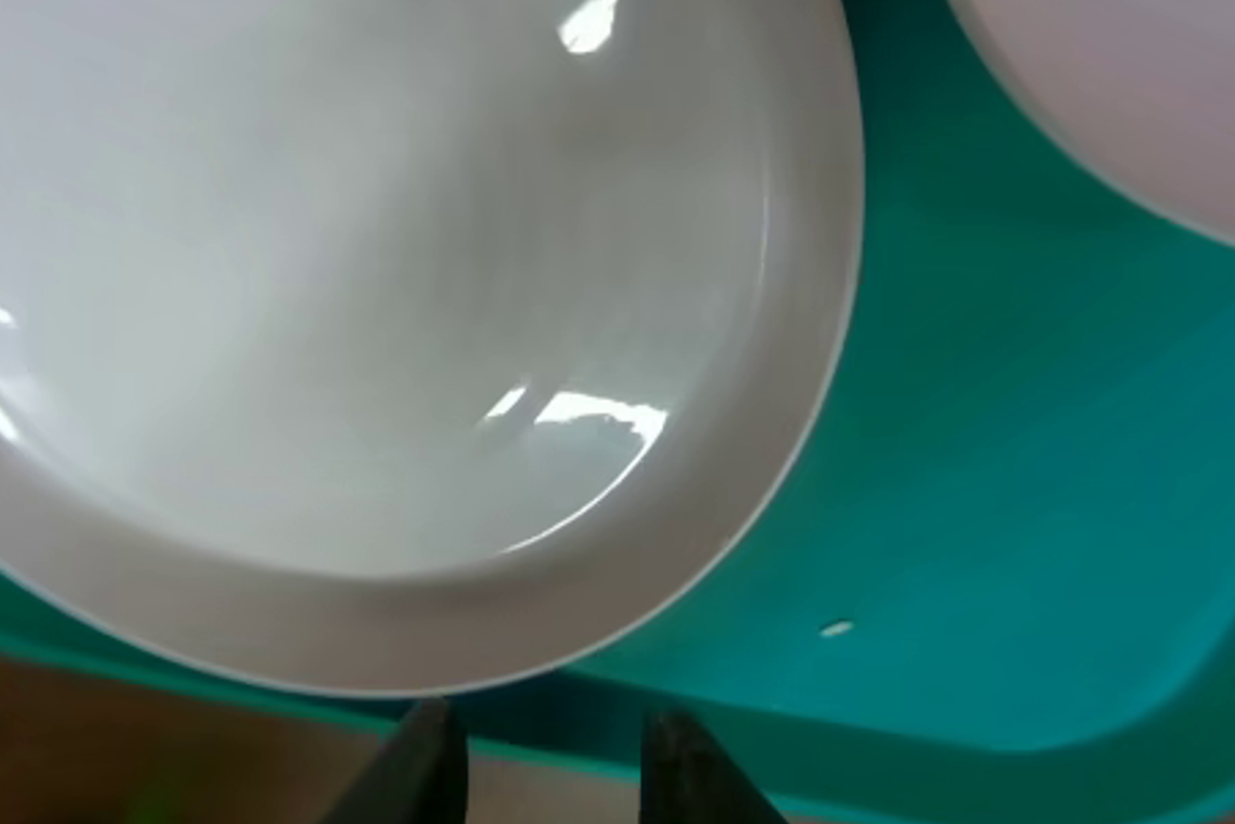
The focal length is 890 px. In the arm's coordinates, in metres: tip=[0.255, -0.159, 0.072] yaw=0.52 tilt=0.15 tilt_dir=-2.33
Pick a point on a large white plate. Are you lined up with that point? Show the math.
Large white plate: pixel (288, 258)
Going straight down, the gripper lands at: (611, 427)
Gap right in the picture ≈ -0.057 m
Gap up in the picture ≈ 0.028 m
Picture right, in the arm's axes = (cos(yaw), sin(yaw)) = (cos(0.52), sin(0.52)) = (0.868, 0.497)
Picture up, in the arm's axes = (-sin(yaw), cos(yaw)) = (-0.497, 0.868)
Move = gap right · picture right + gap up · picture up = -0.057 · (0.868, 0.497) + 0.028 · (-0.497, 0.868) = (-0.063, -0.004) m
New position = tip + move = (0.255, -0.159) + (-0.063, -0.004) = (0.192, -0.163) m
Distance to move = √((-0.063)² + (-0.004)²) = 0.063 m
Lined up (within 0.02 m)? 0.063 ≥ 0.02, so no
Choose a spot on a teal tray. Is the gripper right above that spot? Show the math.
Teal tray: pixel (1096, 513)
Going straight down, the gripper lands at: (611, 427)
Gap right in the picture ≈ 0.088 m
Gap up in the picture ≈ -0.012 m
Picture right, in the arm's axes = (cos(yaw), sin(yaw)) = (cos(0.52), sin(0.52)) = (0.868, 0.497)
Picture up, in the arm's axes = (-sin(yaw), cos(yaw)) = (-0.497, 0.868)
Move = gap right · picture right + gap up · picture up = 0.088 · (0.868, 0.497) + (-0.012) · (-0.497, 0.868) = (0.082, 0.033) m
New position = tip + move = (0.255, -0.159) + (0.082, 0.033) = (0.337, -0.126) m
Distance to move = √(0.082² + 0.033²) = 0.088 m
Lined up (within 0.02 m)? 0.088 ≥ 0.02, so no
